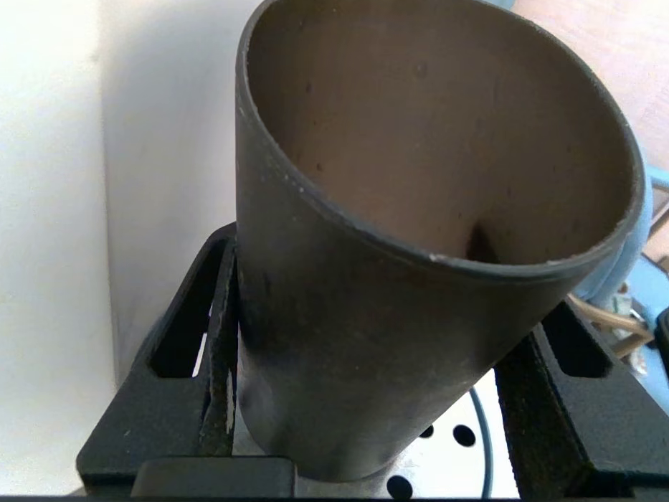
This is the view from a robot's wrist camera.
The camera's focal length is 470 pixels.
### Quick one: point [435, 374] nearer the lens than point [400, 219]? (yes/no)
Yes.

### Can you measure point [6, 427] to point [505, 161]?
Roughly 6.5 inches.

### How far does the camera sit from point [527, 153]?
Roughly 5.6 inches.

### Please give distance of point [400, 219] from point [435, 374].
Roughly 3.5 inches.

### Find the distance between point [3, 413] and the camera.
Roughly 4.6 inches.

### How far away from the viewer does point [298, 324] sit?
Roughly 4.3 inches.

